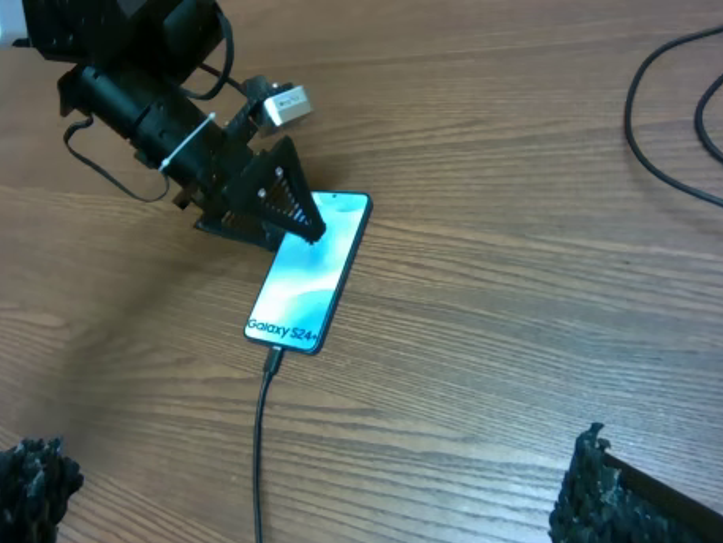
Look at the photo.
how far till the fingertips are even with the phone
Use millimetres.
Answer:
337 mm
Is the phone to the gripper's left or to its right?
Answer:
left
